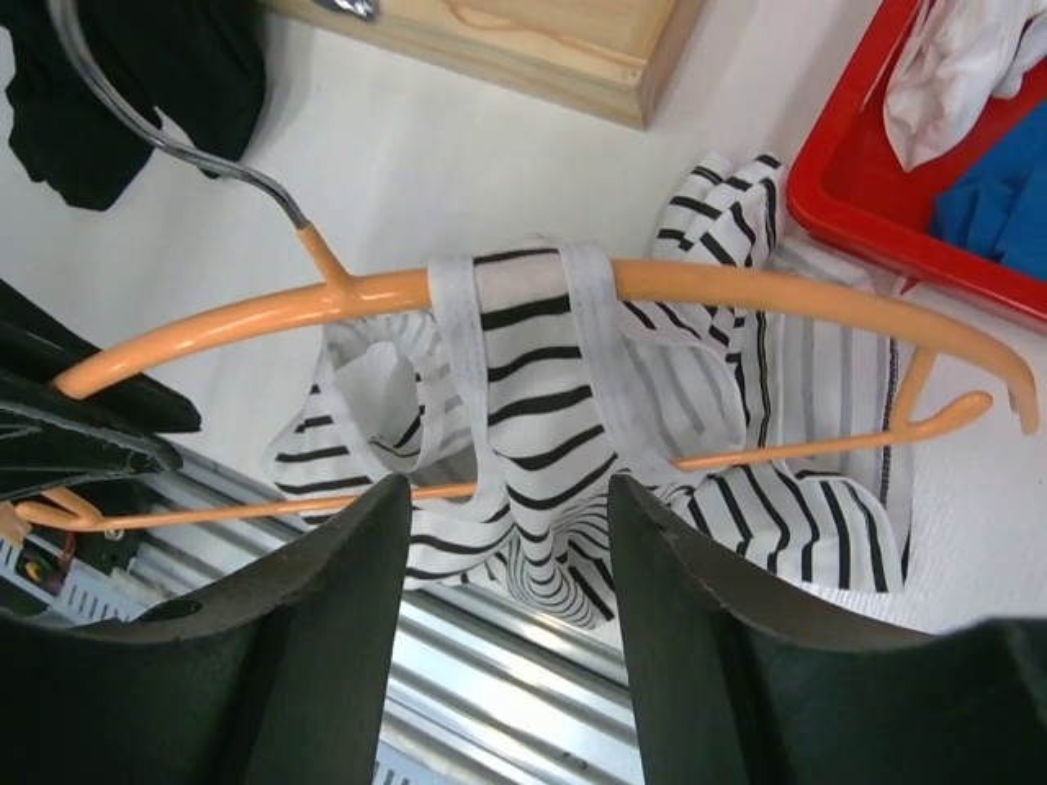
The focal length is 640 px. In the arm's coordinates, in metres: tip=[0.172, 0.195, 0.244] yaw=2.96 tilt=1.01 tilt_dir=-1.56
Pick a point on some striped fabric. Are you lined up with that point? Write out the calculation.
Striped fabric: at (535, 385)
Where the gripper would land if it went straight down: (552, 481)
Error right in the image: about 0.000 m
Error up in the image: about 0.025 m
Image right, in the arm's axes = (cos(yaw), sin(yaw)) = (cos(2.96), sin(2.96)) = (-0.984, 0.181)
Image up, in the arm's axes = (-sin(yaw), cos(yaw)) = (-0.181, -0.984)
Move = error right * image right + error up * image up = 0.000 * (-0.984, 0.181) + 0.025 * (-0.181, -0.984) = (-0.005, -0.025) m
Goal = tip + move = (0.172, 0.195) + (-0.005, -0.025) = (0.167, 0.170) m
Distance to move = sqrt((-0.005)^2 + (-0.025)^2) = 0.025 m
Lined up (within 0.02 m)? 0.025 >= 0.02, so no
